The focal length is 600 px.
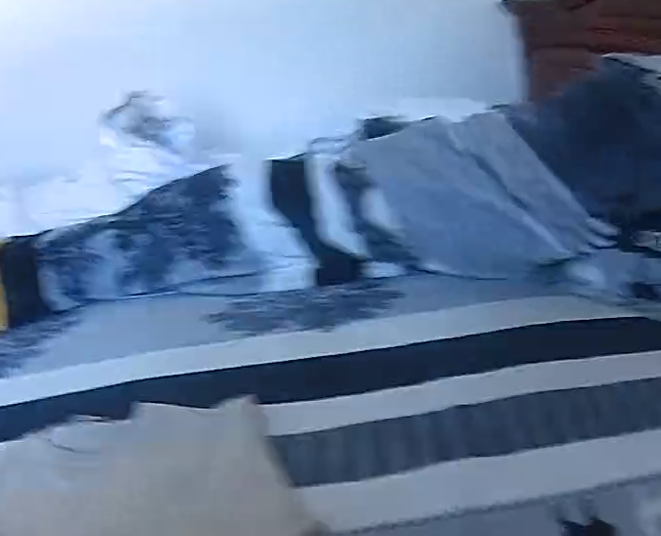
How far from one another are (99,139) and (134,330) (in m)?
0.558

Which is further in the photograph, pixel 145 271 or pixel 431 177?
pixel 145 271

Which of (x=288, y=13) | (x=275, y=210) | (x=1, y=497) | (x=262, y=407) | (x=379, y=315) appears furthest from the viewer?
(x=288, y=13)

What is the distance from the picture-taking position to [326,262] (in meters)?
1.056

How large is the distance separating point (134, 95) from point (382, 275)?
0.771 m

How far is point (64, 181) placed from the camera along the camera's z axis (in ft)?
4.652

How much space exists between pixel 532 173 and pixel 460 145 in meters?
0.119

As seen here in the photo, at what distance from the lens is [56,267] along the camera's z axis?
1.078m

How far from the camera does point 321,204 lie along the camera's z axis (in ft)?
3.472

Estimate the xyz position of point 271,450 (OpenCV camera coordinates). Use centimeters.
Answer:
(-6.1, 19.5, 62.6)

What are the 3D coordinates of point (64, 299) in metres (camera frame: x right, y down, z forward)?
(-0.503, 0.050, 1.077)

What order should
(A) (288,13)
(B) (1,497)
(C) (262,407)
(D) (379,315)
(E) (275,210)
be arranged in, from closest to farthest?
(B) (1,497) < (C) (262,407) < (D) (379,315) < (E) (275,210) < (A) (288,13)

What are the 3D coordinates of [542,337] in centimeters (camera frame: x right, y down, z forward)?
(30.3, 8.2, 81.7)

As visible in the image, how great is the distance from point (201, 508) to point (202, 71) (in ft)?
5.452

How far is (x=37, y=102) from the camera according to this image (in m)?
1.836

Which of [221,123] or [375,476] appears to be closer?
[375,476]

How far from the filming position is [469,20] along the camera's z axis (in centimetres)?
200.8

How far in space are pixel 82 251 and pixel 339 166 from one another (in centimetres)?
50.6

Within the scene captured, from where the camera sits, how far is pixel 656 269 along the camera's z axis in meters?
0.851

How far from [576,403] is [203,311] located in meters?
0.617

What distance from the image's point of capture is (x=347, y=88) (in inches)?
79.57

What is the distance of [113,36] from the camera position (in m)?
1.821

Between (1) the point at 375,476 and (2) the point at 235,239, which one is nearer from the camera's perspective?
(1) the point at 375,476
